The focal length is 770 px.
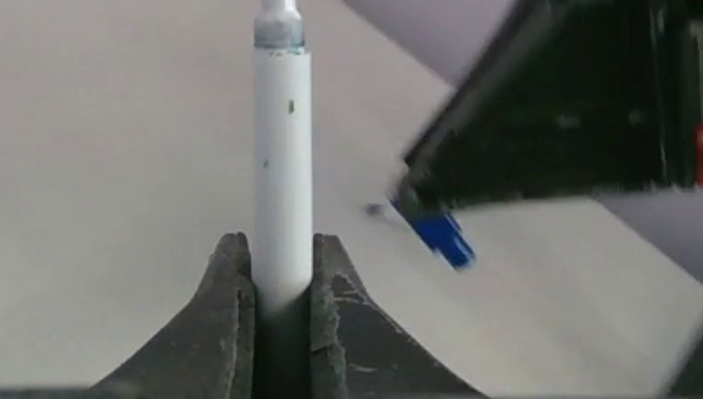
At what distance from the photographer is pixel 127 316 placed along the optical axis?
0.400 meters

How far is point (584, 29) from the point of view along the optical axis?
0.730ft

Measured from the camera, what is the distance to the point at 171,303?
0.422 metres

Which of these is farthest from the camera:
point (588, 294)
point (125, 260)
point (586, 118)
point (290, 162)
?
point (588, 294)

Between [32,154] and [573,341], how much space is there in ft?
1.336

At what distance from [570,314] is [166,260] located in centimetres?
33.1

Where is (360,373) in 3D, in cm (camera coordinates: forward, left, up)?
(8.2, -0.1, -1.8)

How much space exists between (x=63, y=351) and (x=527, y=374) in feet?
1.014

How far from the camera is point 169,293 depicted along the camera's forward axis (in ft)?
1.402

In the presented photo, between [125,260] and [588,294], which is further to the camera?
[588,294]

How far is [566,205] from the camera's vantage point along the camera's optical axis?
0.780 meters

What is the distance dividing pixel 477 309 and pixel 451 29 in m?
0.461

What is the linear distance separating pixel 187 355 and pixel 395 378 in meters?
0.024

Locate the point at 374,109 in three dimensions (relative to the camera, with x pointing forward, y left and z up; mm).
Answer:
(740, -21, 87)

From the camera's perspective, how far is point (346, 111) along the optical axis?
2.320 feet

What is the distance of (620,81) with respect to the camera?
9.05 inches

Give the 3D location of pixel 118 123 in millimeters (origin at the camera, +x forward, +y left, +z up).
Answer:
(526, 165, 53)

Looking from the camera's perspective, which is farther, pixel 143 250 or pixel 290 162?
pixel 143 250

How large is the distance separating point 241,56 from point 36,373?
41.1 cm

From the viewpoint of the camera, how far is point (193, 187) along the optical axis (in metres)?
0.510

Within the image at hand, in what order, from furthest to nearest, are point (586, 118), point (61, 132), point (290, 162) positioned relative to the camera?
point (61, 132) → point (586, 118) → point (290, 162)

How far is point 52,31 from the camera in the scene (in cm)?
57.8

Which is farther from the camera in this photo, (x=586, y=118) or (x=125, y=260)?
(x=125, y=260)
